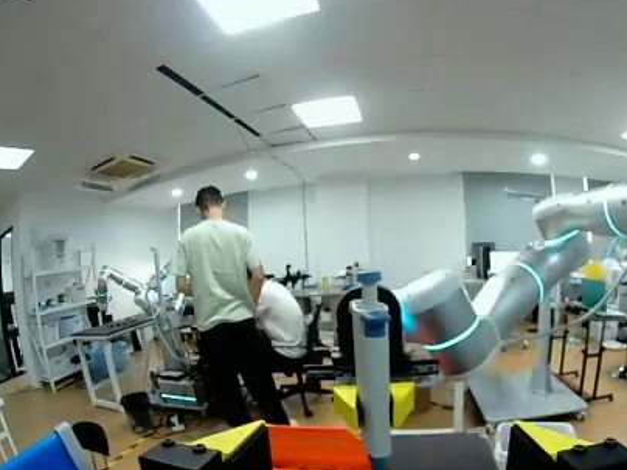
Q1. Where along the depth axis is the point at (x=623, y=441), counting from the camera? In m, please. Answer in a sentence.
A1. In this image, the depth of the point at (x=623, y=441) is roughly 1.01 m.

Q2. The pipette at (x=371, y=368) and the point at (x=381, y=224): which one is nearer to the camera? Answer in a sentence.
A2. Checking the pipette at (x=371, y=368) against the point at (x=381, y=224), the one with less depth is the pipette at (x=371, y=368).

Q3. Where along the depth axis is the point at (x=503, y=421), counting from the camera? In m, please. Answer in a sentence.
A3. From the lens, the point at (x=503, y=421) is about 1.54 m away.

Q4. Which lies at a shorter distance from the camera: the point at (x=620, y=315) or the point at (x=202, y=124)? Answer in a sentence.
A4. The nearer to the camera, of the point at (x=620, y=315) and the point at (x=202, y=124), is the point at (x=620, y=315).

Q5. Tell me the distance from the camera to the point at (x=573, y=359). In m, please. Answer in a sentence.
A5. The depth of the point at (x=573, y=359) is 2.45 m.

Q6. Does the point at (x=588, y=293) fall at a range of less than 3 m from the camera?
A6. yes

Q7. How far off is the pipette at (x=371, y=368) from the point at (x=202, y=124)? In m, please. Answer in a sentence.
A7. The distance separating the point at (x=202, y=124) and the pipette at (x=371, y=368) is roughly 3.38 m.

